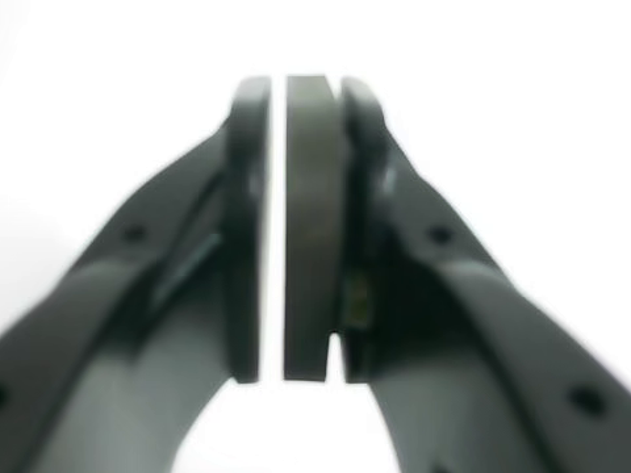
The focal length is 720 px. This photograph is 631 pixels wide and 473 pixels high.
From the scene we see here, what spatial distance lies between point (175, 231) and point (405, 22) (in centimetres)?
29.0

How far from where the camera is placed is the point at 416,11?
352 mm

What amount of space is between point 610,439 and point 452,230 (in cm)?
3.2

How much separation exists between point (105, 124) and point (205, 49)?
0.216 feet

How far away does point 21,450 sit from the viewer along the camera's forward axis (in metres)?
0.059

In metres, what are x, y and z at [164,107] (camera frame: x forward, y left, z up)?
(0.348, 0.075, 0.064)

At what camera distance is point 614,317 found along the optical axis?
9.63 inches

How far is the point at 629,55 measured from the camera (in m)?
0.309

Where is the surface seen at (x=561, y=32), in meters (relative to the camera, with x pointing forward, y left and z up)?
(0.324, -0.113, 0.094)

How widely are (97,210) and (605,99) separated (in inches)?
8.78

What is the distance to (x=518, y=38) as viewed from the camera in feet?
1.075

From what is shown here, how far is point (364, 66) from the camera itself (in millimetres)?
337

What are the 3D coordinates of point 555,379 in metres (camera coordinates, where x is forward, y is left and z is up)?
(0.067, -0.022, -0.013)

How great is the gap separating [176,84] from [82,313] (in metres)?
0.298

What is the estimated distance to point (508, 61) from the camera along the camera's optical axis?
0.321 metres

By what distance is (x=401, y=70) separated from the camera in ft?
1.086

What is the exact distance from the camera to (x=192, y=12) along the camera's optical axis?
38.9cm
